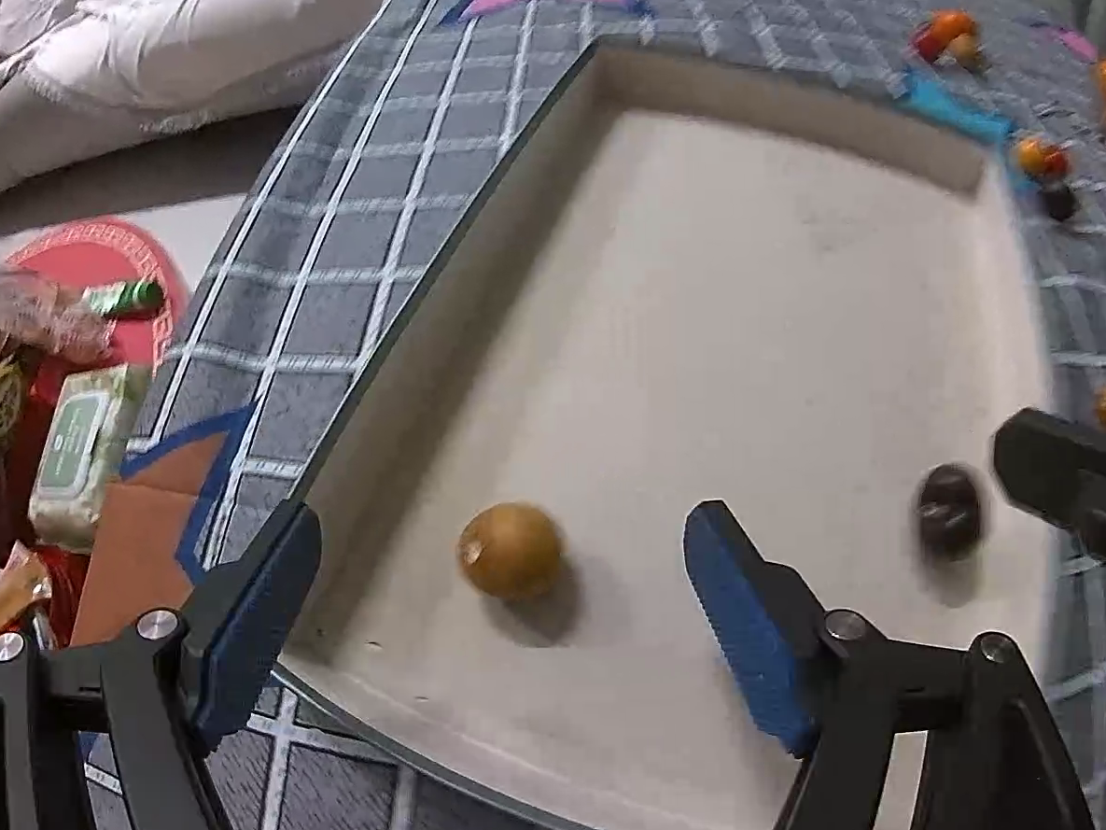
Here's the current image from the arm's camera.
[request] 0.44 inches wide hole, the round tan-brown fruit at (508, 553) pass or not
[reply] no
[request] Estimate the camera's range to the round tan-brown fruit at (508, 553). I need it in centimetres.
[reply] 13.5 centimetres
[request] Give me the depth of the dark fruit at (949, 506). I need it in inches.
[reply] 4.7 inches
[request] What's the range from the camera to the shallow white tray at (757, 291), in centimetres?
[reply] 19.3 centimetres
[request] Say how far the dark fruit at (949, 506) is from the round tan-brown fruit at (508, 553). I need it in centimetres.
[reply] 12.2 centimetres
